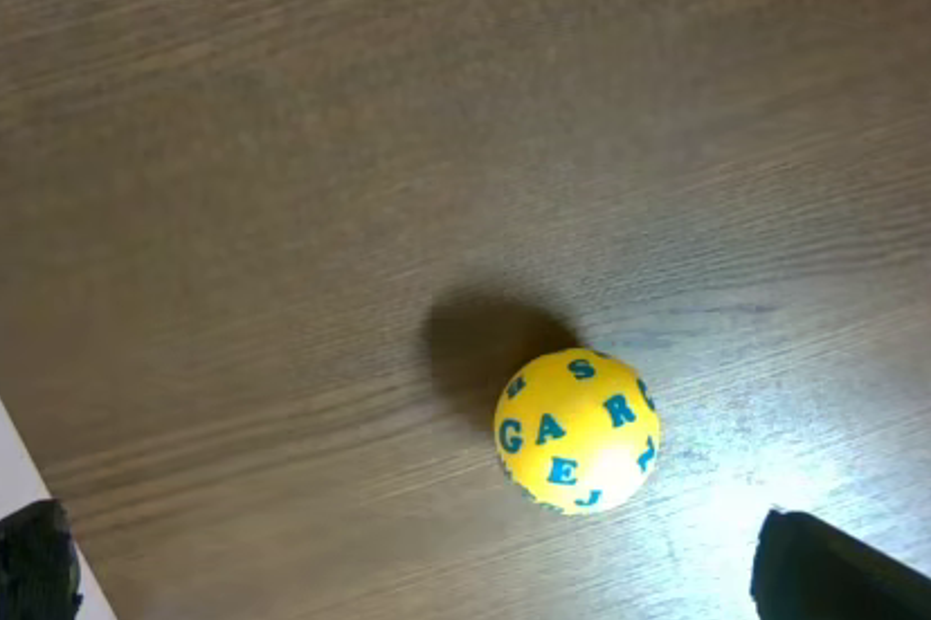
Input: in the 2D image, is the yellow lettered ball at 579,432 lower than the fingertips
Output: no
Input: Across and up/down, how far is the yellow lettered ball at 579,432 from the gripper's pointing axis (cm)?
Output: right by 5.5 cm; down by 9.1 cm
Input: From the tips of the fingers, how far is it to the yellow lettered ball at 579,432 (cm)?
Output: approx. 18.1 cm
